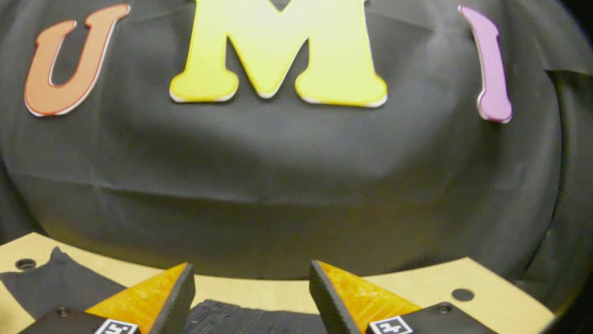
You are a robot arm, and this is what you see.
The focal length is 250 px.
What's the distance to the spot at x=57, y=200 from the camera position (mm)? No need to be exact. about 344 mm
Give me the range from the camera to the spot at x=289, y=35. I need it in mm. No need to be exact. about 372 mm
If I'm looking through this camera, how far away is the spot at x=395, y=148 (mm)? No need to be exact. about 409 mm
